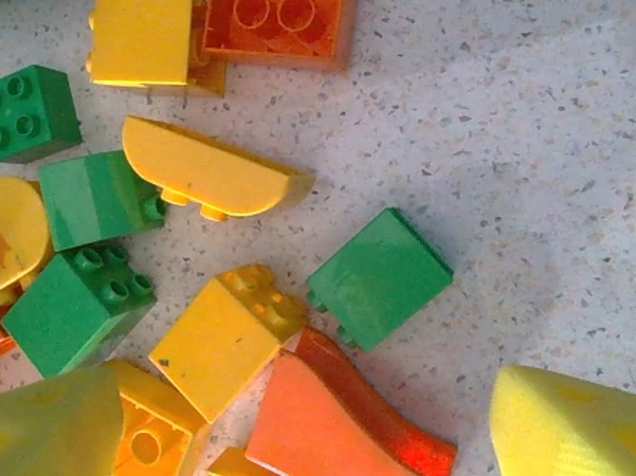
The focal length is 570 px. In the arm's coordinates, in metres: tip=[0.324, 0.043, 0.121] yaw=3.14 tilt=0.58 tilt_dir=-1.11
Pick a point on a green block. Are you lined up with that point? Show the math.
Green block: at (387, 272)
Spot straight below the gripper: (385, 304)
Offset right in the picture ~ 0.001 m
Offset up in the picture ~ 0.011 m
Picture right, in the arm's axes = (cos(yaw), sin(yaw)) = (cos(3.14), sin(3.14)) = (-1.000, 0.002)
Picture up, in the arm's axes = (-sin(yaw), cos(yaw)) = (-0.002, -1.000)
Move = offset right * picture right + offset up * picture up = 0.001 * (-1.000, 0.002) + 0.011 * (-0.002, -1.000) = (-0.001, -0.011) m
Target = tip + move = (0.324, 0.043) + (-0.001, -0.011) = (0.323, 0.032) m
Length of the move = sqrt((-0.001)**2 + (-0.011)**2) = 0.011 m
Lined up (within 0.02 m)? 0.011 < 0.02, so yes
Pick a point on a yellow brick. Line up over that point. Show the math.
Yellow brick: at (238, 322)
Spot straight below the gripper: (385, 304)
Offset right in the picture ~ -0.045 m
Offset up in the picture ~ -0.004 m
Picture right, in the arm's axes = (cos(yaw), sin(yaw)) = (cos(3.14), sin(3.14)) = (-1.000, 0.002)
Picture up, in the arm's axes = (-sin(yaw), cos(yaw)) = (-0.002, -1.000)
Move = offset right * picture right + offset up * picture up = -0.045 * (-1.000, 0.002) + (-0.004) * (-0.002, -1.000) = (0.045, 0.004) m
Target = tip + move = (0.324, 0.043) + (0.045, 0.004) = (0.369, 0.047) m
Length of the move = sqrt(0.045**2 + 0.004**2) = 0.045 m
Lined up before moving (within 0.02 m)? 0.045 >= 0.02, so no
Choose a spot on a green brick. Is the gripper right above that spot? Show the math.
Green brick: at (87, 301)
Spot straight below the gripper: (385, 304)
Offset right in the picture ~ -0.102 m
Offset up in the picture ~ 0.000 m
Picture right, in the arm's axes = (cos(yaw), sin(yaw)) = (cos(3.14), sin(3.14)) = (-1.000, 0.002)
Picture up, in the arm's axes = (-sin(yaw), cos(yaw)) = (-0.002, -1.000)
Move = offset right * picture right + offset up * picture up = -0.102 * (-1.000, 0.002) + 0.000 * (-0.002, -1.000) = (0.102, 0.000) m
Target = tip + move = (0.324, 0.043) + (0.102, 0.000) = (0.426, 0.043) m
Length of the move = sqrt(0.102**2 + 0.000**2) = 0.102 m
Lined up (within 0.02 m)? 0.102 >= 0.02, so no
